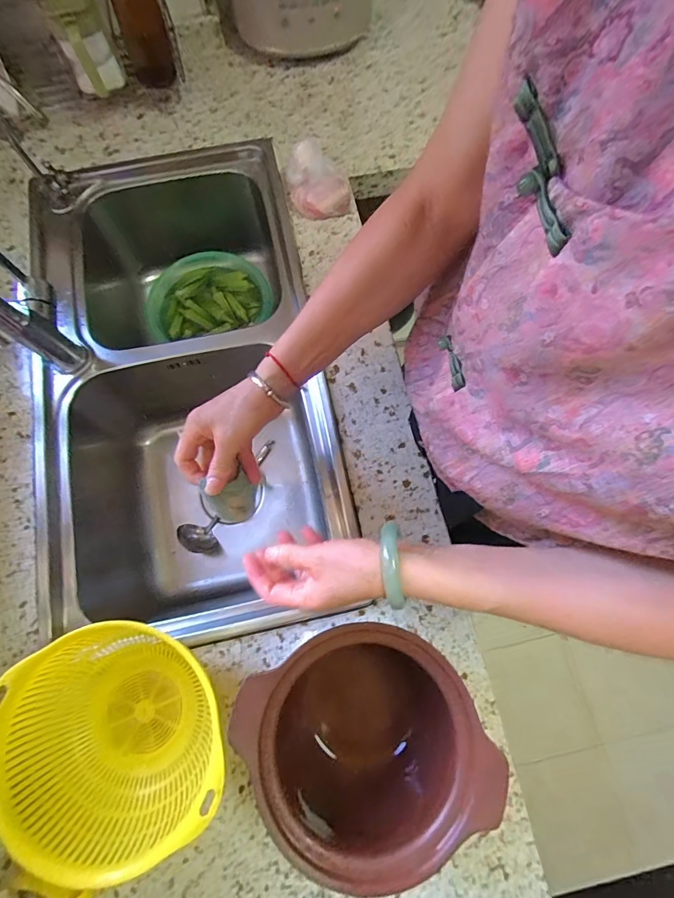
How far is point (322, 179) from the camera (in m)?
0.575
